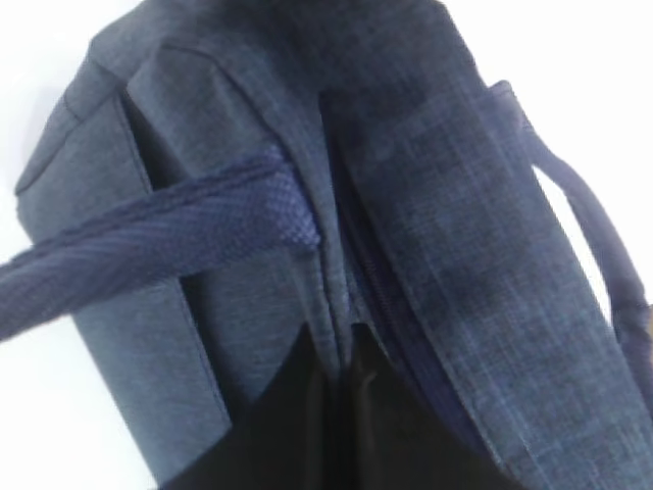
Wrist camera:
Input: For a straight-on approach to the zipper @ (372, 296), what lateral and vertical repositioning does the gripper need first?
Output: right 10 mm; up 9 mm
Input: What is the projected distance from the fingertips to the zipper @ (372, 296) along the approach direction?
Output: roughly 22 mm
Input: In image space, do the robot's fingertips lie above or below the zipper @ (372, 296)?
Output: below
